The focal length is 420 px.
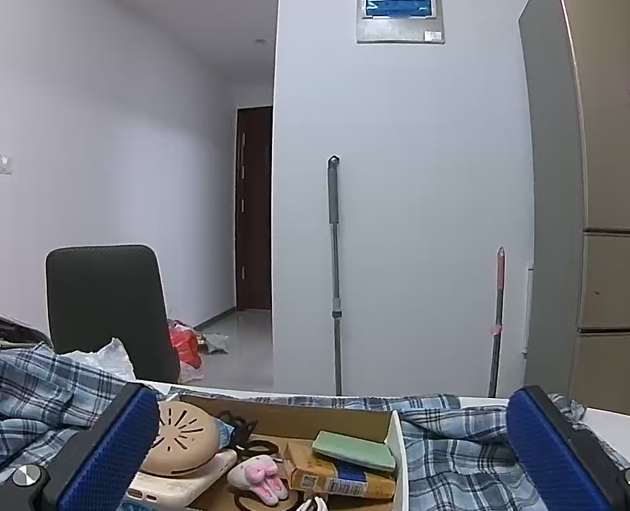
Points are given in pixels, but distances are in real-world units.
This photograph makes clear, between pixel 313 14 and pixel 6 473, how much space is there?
1669mm

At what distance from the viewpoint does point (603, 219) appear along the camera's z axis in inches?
33.04

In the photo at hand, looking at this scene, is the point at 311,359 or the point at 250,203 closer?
the point at 311,359

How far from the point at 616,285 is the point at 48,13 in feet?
8.858

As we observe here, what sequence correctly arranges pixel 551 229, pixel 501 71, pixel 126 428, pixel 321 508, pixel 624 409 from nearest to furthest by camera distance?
pixel 126 428 → pixel 321 508 → pixel 624 409 → pixel 551 229 → pixel 501 71

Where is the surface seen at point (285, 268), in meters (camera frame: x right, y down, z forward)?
(-0.107, 0.048, 1.525)

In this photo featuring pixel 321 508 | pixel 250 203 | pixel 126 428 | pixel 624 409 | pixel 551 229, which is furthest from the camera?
pixel 250 203

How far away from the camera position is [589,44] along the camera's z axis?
0.801 m

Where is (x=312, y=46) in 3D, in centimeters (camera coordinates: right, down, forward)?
(-1.3, -80.2, 145.7)

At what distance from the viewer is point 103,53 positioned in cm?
215.0

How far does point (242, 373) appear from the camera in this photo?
264.2cm

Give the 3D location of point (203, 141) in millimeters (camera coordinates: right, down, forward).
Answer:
(-1030, -1050, 3641)

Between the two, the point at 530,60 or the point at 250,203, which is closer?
the point at 530,60

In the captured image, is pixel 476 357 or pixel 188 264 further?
pixel 188 264

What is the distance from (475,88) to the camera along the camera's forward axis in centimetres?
134.3

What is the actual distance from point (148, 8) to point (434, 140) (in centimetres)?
225.8

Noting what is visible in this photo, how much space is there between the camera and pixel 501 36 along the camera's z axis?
130.0 cm

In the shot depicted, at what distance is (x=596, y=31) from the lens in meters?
0.789

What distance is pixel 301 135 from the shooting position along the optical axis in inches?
58.68

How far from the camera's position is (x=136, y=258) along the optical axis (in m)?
1.115

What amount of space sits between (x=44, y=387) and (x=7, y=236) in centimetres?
167.5

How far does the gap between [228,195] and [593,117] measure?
3.778 meters

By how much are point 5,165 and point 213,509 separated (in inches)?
77.01
